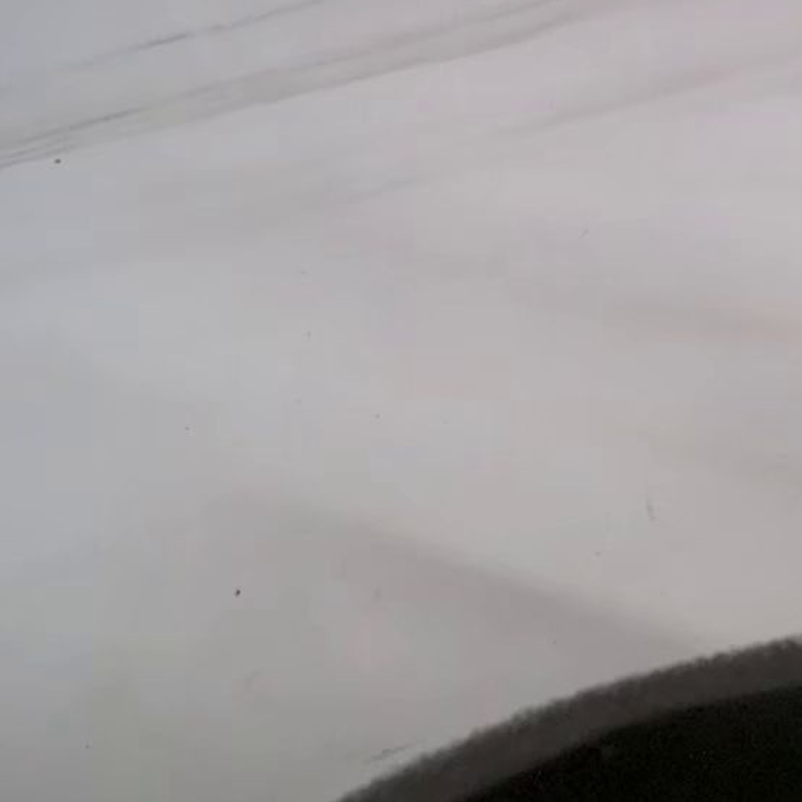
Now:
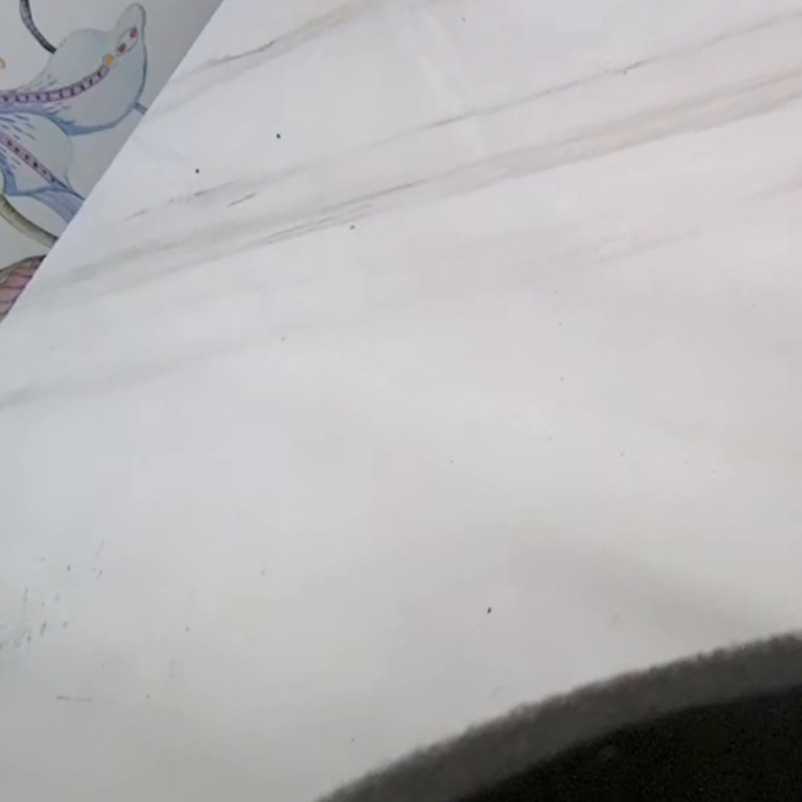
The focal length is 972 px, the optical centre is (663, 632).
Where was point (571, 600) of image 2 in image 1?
[329, 576]
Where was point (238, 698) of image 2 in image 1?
out of view
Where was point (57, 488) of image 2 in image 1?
out of view
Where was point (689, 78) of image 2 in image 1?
[434, 3]
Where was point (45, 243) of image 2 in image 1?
out of view
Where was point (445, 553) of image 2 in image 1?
[185, 532]
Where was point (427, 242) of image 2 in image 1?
[148, 180]
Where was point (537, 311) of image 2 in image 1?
[278, 259]
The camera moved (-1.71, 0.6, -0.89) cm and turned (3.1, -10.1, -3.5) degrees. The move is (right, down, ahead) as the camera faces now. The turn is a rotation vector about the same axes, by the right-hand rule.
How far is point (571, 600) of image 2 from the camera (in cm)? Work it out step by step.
Same point in image 1: (329, 576)
Lens distortion: small
Corrected for the turn = (329, 576) rotated by (-3.1, 10.1, 3.5) degrees = (514, 616)
Shift in x = 514 − 571 = -57 px
Pixels from centre = 514 − 663 = -149 px
Depth = (focal length × move right − pixels from centre × move ahead) / shift = (972 × (-1.71) − (-149) × (-0.89)) / (-57) = (-1662.12 − 132.61) / (-57) = -1794.73 / (-57) = 31.5 cm
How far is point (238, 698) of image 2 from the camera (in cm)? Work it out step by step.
Same point in image 1: out of view, so can't triangulate
Estimated depth ≈ 35.3 cm
